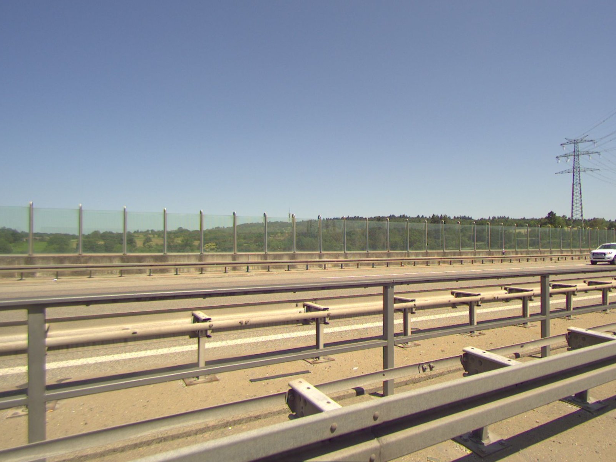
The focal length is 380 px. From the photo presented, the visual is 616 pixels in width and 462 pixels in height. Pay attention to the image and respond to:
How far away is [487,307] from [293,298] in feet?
16.1

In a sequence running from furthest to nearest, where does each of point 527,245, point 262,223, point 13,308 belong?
point 527,245, point 262,223, point 13,308

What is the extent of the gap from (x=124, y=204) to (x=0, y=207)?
513cm

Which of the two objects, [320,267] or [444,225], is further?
[444,225]

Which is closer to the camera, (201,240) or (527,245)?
(201,240)

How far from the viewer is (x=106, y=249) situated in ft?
68.1

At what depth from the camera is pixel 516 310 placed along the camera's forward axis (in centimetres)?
736

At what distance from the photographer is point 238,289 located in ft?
43.0

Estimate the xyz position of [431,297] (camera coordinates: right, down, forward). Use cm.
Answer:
(173, 89, 521)

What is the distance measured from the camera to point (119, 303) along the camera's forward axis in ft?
33.2

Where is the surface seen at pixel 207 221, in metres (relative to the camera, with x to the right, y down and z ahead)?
(-5.97, -0.53, 23.14)

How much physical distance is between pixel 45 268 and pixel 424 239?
995 inches

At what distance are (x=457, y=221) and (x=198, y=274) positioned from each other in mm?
22830

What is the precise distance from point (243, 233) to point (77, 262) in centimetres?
3807

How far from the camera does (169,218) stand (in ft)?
72.9

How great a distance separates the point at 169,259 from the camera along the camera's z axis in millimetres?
21898

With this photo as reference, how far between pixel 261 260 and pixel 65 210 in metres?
10.3

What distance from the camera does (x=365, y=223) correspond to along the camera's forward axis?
28242mm

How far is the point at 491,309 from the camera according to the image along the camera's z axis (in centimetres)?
803

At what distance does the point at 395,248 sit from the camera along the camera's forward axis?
29.4 meters

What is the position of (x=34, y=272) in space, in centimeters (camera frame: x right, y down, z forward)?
(-1317, 192, 1920)

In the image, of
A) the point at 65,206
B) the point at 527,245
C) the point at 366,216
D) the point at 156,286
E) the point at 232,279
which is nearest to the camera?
the point at 156,286
